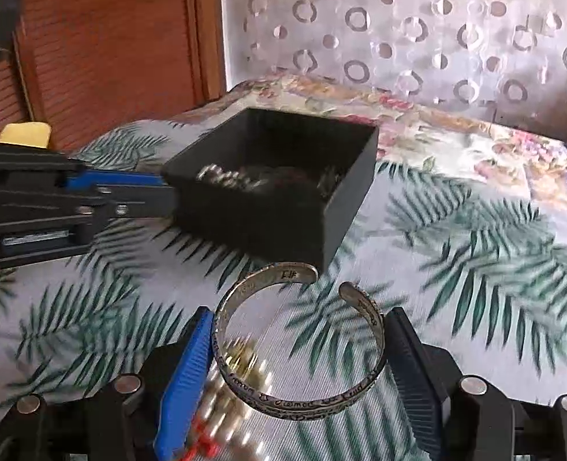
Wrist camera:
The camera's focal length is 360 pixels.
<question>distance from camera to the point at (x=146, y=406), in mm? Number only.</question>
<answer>72</answer>
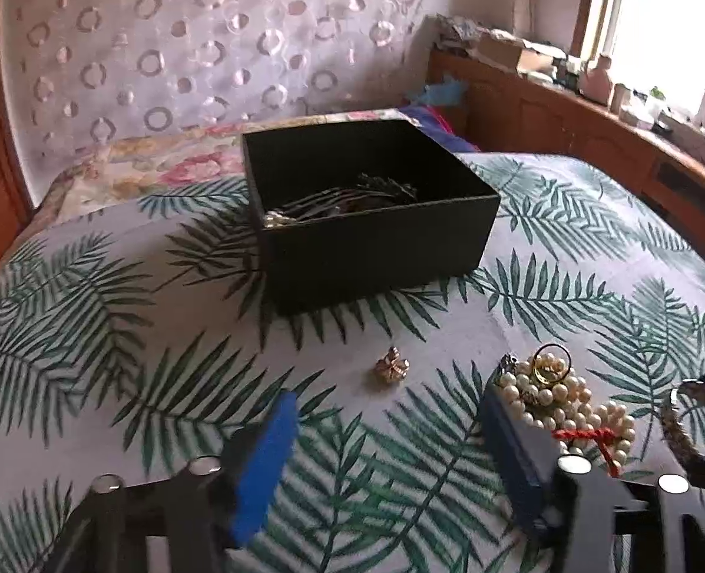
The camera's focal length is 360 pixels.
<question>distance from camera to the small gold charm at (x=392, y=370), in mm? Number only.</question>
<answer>163</answer>
